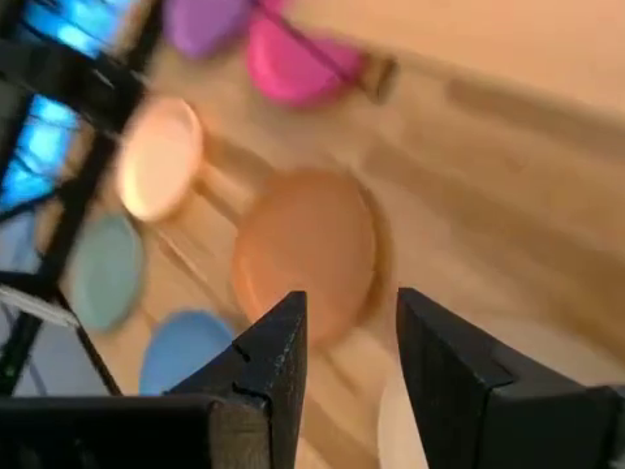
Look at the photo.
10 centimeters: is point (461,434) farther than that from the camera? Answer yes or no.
No.
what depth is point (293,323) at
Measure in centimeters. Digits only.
8.2
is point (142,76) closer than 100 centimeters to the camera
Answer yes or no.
Yes.
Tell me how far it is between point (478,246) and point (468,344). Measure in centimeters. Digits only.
30.4
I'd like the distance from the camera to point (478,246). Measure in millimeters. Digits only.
356
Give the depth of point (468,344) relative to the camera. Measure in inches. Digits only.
2.9
